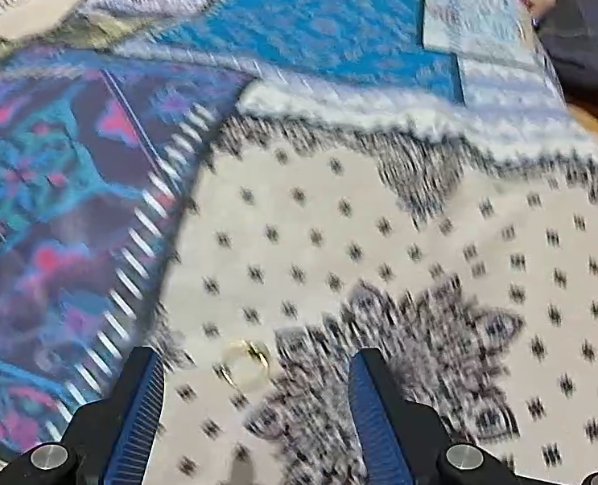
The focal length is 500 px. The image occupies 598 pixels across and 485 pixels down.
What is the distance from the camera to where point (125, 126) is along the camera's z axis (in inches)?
10.24

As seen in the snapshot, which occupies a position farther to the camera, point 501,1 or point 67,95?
point 501,1

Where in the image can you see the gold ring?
(244,358)

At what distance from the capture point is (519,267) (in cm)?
18.0

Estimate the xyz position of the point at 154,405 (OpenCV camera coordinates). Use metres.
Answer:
(-0.033, 0.038, 0.107)

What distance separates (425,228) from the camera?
22.8 cm

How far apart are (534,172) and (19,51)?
376 mm

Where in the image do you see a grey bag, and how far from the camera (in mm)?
(588, 22), 1049 mm

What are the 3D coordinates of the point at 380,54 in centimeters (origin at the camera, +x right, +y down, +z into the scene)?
(7.5, -16.7, 41.9)

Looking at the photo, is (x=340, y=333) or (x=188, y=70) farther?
(x=188, y=70)

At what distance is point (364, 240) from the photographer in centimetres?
22.6

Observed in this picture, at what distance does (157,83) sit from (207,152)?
3.07 inches

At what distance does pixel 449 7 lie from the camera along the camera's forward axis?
488 millimetres

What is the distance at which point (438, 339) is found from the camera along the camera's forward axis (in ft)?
0.586

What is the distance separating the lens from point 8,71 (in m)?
0.309

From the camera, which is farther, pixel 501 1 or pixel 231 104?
pixel 501 1

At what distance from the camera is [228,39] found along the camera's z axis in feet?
1.328

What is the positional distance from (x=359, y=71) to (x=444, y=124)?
0.483ft

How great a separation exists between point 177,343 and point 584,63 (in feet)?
4.108
